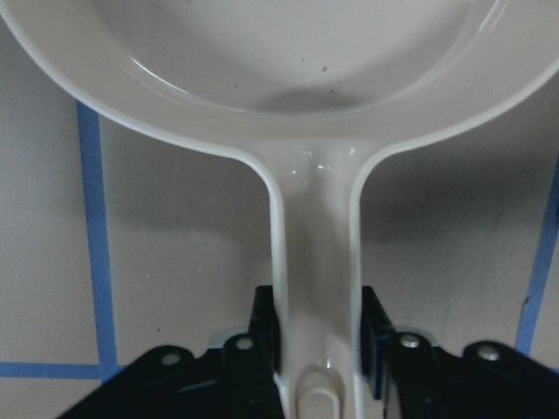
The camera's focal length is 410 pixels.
1. Distance of the surface at column 300, row 202 relative to the surface at column 385, row 228? I need it in inches. Just the number.
2.8
2. Of the surface at column 8, row 295 and the surface at column 303, row 382, which one is farther from the camera?
surface at column 8, row 295
3. What distance separates the surface at column 72, row 51 from the camera? I need it in inches. Just the number.
6.4
4. Estimate depth: the surface at column 251, row 113. I need it in inches. Just the number.
7.6
